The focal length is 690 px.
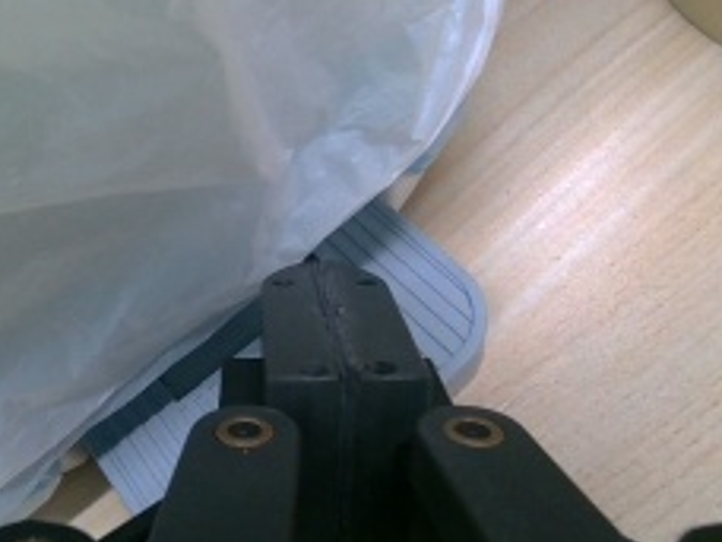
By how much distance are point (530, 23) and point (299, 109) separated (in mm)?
97

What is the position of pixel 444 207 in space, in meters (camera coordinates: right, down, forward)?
(0.016, -0.013, 0.141)

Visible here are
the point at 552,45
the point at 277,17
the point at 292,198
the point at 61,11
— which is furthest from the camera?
the point at 552,45

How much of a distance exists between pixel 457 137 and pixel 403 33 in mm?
57

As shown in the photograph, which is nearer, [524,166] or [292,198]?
[292,198]

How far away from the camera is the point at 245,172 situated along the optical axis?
0.264 feet

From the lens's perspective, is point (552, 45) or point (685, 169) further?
point (552, 45)

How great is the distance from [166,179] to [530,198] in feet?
0.283

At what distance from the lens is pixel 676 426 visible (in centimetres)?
10.8

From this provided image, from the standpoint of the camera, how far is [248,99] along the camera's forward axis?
0.225 feet

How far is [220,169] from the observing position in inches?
2.97

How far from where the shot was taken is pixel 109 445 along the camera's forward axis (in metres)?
0.104

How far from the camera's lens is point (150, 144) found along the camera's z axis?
2.44 inches

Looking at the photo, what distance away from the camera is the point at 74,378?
8.7cm

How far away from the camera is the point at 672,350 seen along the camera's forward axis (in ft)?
0.378

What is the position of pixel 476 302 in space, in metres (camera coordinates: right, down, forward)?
(0.018, 0.005, 0.115)

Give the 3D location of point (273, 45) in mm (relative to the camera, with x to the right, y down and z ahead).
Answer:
(-10, -26, 81)

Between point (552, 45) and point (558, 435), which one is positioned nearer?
point (558, 435)

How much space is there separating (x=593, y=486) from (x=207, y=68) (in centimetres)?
8.2

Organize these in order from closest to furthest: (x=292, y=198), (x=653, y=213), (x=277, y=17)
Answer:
(x=277, y=17) → (x=292, y=198) → (x=653, y=213)

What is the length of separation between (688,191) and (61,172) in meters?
0.112

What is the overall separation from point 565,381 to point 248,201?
0.061 m

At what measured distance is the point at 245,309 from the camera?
0.105 metres
